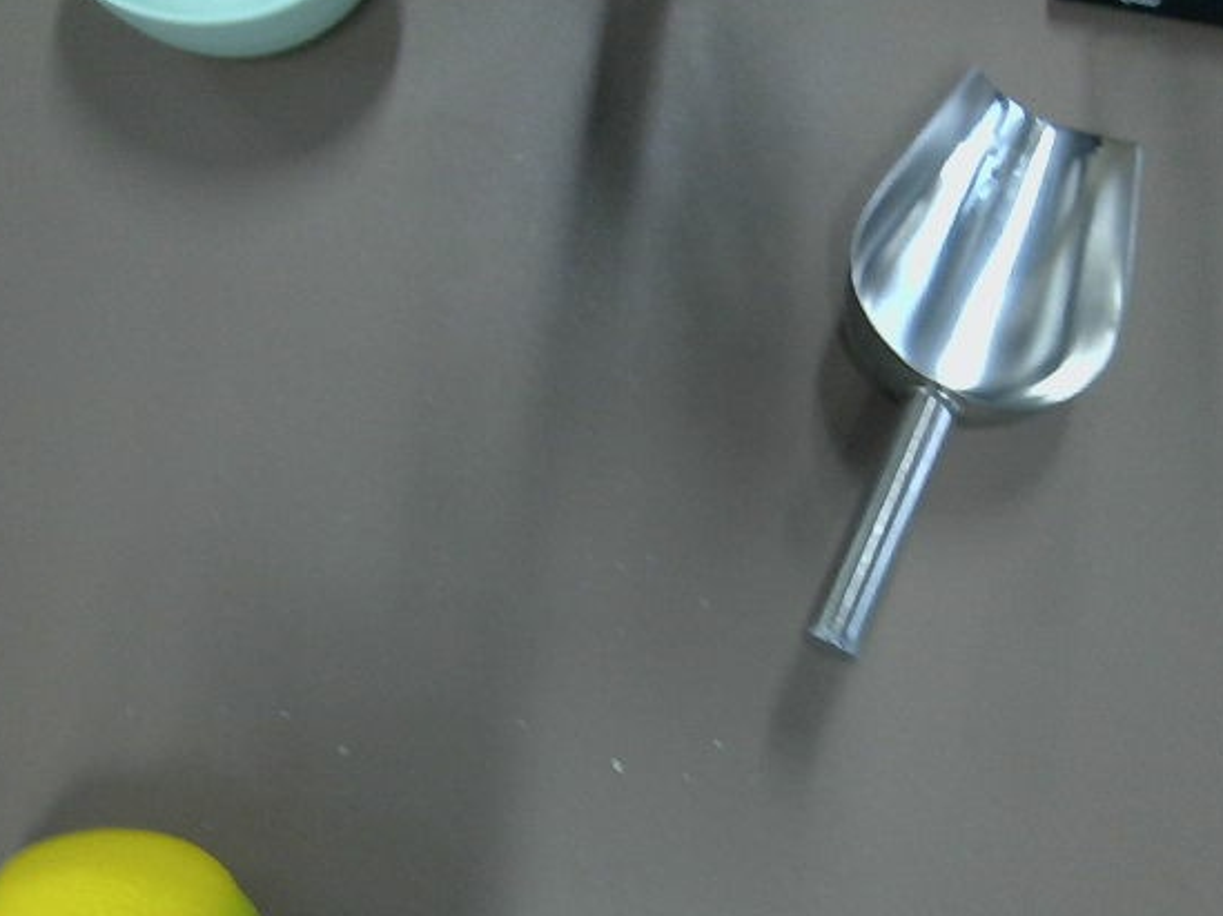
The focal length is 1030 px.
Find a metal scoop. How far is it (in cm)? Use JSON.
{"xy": [992, 244], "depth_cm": 37.8}
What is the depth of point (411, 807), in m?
0.364
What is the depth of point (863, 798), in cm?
36.8
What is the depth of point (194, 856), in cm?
33.0
